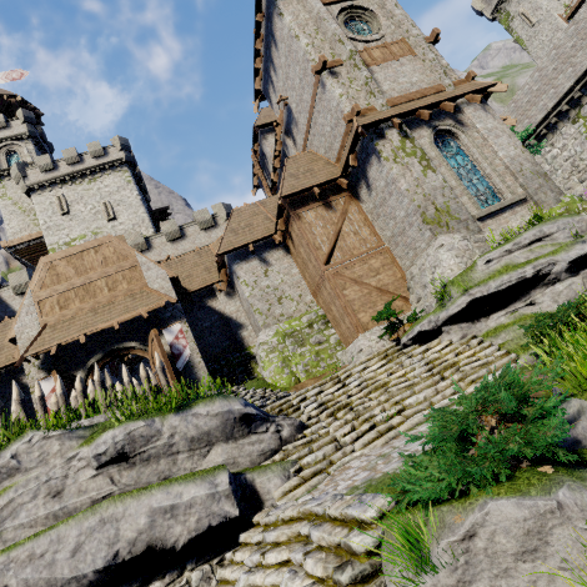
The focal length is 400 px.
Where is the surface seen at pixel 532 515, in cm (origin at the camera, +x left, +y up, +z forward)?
(-196, -180, 329)

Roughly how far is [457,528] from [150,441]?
7.08 meters

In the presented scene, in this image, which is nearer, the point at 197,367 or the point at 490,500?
the point at 490,500

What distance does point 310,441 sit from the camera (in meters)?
10.1

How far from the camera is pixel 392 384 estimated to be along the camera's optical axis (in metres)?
11.2

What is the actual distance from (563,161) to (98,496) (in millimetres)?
29982

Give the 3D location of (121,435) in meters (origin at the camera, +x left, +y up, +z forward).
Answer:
(3.59, -2.95, 8.69)

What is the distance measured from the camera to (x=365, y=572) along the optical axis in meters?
4.39

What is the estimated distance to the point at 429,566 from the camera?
3.78 metres

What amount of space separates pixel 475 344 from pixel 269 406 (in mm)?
6717

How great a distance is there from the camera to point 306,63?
17029 millimetres

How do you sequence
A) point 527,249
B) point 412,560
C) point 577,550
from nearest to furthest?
point 577,550, point 412,560, point 527,249

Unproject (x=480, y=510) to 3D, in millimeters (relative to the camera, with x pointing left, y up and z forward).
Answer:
(-1652, -1900, 3568)

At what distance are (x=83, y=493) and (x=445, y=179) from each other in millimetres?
14366

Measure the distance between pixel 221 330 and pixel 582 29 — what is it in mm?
25354

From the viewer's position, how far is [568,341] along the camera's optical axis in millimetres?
4955

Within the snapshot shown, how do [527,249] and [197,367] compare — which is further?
[197,367]

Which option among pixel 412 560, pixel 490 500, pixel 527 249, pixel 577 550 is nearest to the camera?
pixel 577 550

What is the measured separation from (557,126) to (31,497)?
31.0 meters

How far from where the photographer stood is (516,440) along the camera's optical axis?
146 inches

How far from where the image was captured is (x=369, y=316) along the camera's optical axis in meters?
15.6

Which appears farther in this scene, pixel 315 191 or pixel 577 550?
pixel 315 191

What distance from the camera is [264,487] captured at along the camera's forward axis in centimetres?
887
